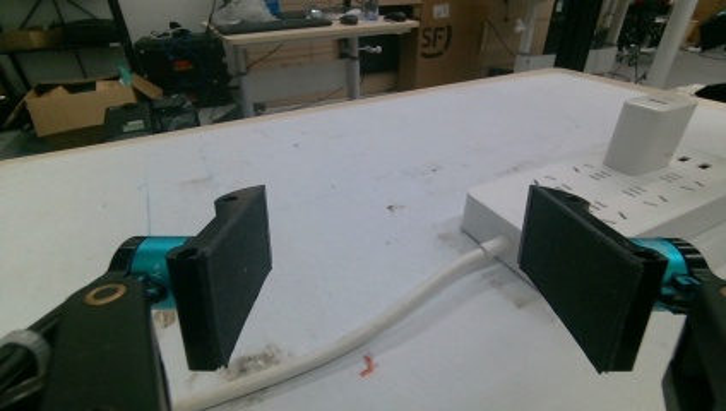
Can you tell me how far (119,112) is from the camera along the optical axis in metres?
1.526

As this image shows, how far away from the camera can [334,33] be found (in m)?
1.417

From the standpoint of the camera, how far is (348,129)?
0.433 m

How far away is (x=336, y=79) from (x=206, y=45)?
1006 mm

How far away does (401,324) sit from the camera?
0.645 ft

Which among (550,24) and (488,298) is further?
(550,24)

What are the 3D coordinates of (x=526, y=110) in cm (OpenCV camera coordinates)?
(21.2, -12.3, 48.1)

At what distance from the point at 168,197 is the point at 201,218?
0.049 metres

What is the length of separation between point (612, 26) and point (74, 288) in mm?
3124

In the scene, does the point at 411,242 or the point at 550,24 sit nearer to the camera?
the point at 411,242

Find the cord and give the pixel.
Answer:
(377, 322)

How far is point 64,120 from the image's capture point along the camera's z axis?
1910 millimetres

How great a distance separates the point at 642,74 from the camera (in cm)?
256.1

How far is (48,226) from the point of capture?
10.93 inches

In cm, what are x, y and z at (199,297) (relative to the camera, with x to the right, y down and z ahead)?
(-3.1, 1.7, 6.9)

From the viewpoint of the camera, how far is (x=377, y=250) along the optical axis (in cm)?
24.8

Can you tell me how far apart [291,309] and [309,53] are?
2.303 m

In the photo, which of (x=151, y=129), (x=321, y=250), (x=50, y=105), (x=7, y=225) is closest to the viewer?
(x=321, y=250)
